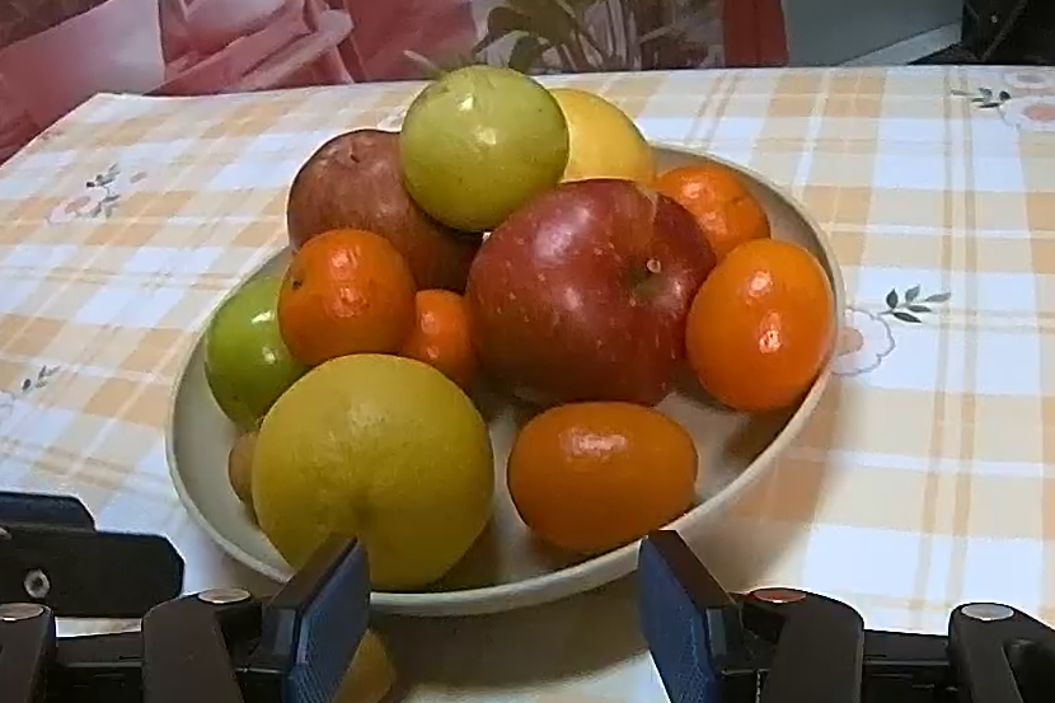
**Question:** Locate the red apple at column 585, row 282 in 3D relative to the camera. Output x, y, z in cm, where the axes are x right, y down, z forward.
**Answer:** [1.9, -1.1, 22.3]

